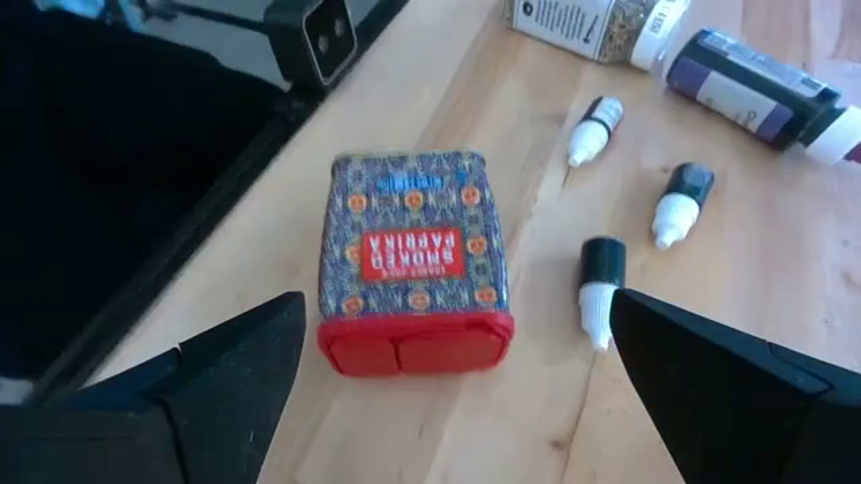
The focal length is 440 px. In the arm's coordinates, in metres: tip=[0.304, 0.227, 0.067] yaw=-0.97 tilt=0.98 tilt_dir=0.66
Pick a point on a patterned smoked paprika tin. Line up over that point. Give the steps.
Patterned smoked paprika tin: at (413, 284)
Going straight down, the gripper lands at: (472, 398)
Error right in the picture ≈ -0.018 m
Error up in the picture ≈ 0.028 m
Picture right, in the arm's axes = (cos(yaw), sin(yaw)) = (cos(-0.97), sin(-0.97)) = (0.565, -0.825)
Picture up, in the arm's axes = (-sin(yaw), cos(yaw)) = (0.825, 0.565)
Move = error right × picture right + error up × picture up = -0.018 × (0.565, -0.825) + 0.028 × (0.825, 0.565) = (0.013, 0.031) m
New position = tip + move = (0.304, 0.227) + (0.013, 0.031) = (0.317, 0.258) m
Length of the move = √(0.013² + 0.031²) = 0.034 m
Already lined up (within 0.02 m)? 0.034 ≥ 0.02, so no
